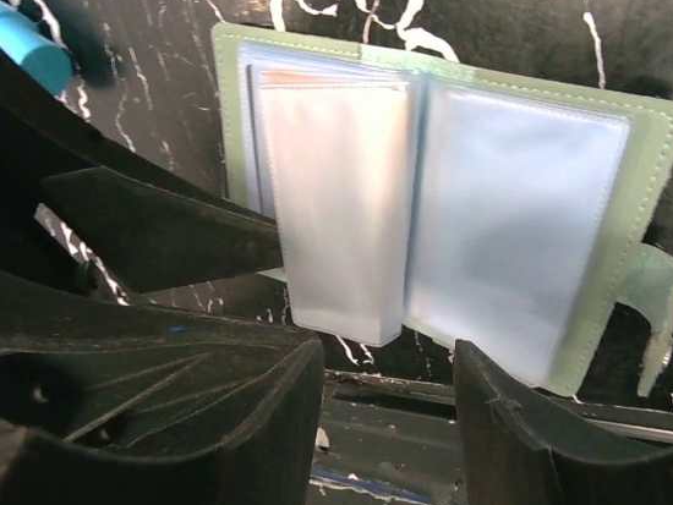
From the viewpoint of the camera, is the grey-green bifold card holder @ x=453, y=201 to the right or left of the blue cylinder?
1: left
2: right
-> 2: right
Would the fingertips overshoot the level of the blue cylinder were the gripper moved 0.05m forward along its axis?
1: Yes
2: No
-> 2: No
